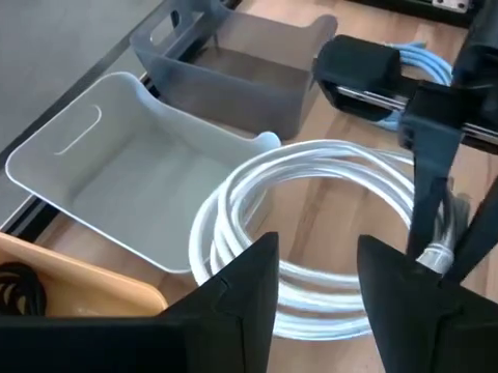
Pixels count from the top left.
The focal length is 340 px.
[INFO] shift to point the jaws at the yellow bin located at (88, 291) (cm; use signs: + is right and down): -18.2, +12.5
[INFO] the white bin located at (125, 162) fingertip range (cm): 32.4
[INFO] the yellow bin located at (88, 291) depth along approach from the jaw tips (cm): 14.2
